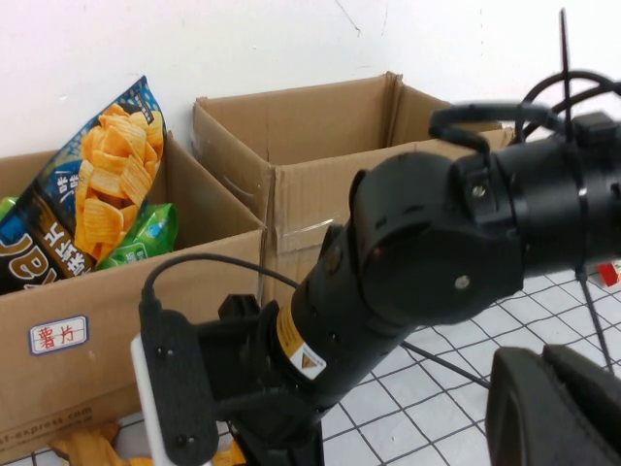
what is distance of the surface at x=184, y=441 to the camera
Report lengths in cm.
25.8

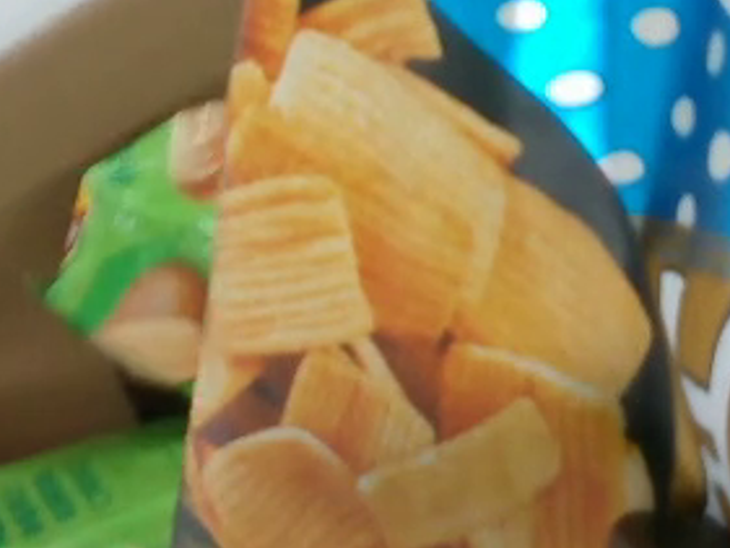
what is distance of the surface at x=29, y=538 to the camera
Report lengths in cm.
44.6

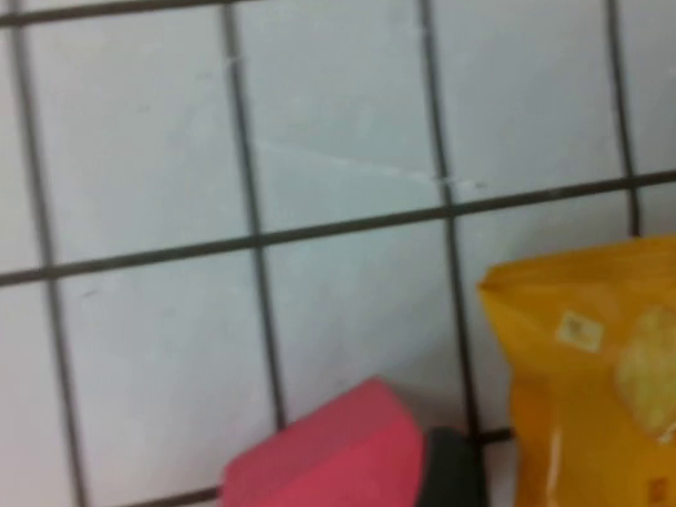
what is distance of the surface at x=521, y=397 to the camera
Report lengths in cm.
15.1

